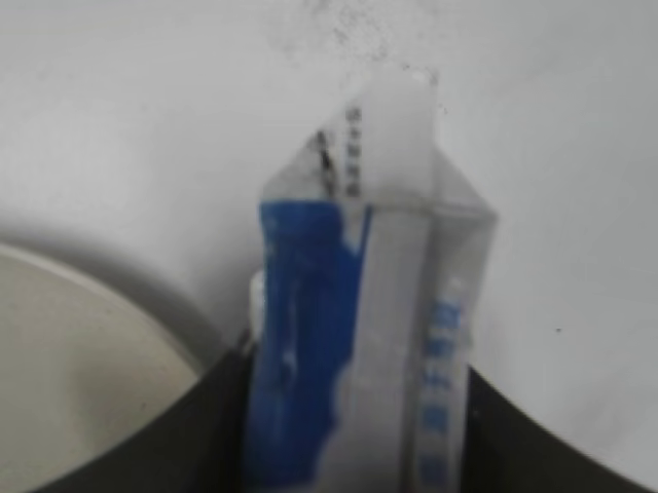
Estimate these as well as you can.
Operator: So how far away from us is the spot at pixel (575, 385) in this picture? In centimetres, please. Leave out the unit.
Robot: 22.4
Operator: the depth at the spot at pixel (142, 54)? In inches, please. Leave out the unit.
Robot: 6.4
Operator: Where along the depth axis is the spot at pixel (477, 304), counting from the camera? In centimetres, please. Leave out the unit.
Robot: 19.7
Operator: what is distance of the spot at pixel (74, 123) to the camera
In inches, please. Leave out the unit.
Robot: 6.2
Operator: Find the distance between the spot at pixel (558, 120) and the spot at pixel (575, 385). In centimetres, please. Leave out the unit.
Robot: 11.6
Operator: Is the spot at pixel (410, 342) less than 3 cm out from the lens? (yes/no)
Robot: no
